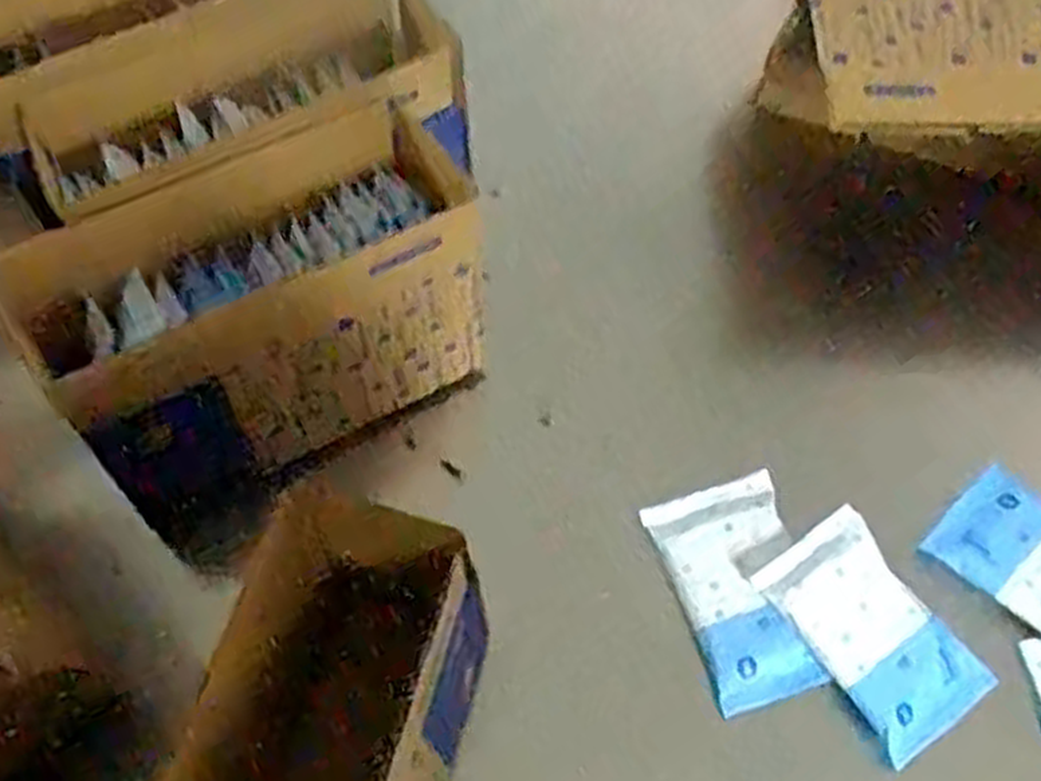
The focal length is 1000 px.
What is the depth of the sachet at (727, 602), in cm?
62.2
